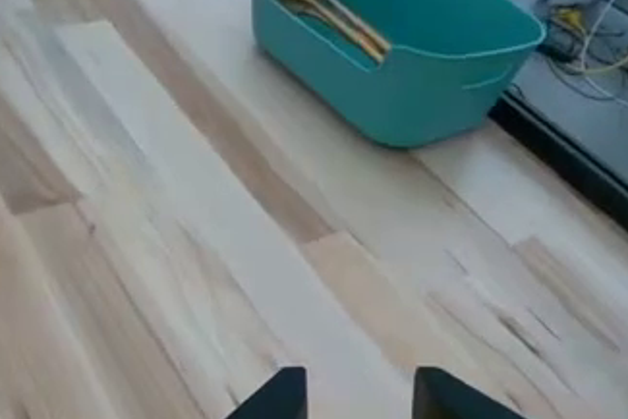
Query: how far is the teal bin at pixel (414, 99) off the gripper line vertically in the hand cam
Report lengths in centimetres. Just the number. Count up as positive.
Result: 2.5
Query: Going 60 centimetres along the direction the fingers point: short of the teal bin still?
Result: no
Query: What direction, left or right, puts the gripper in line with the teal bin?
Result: right
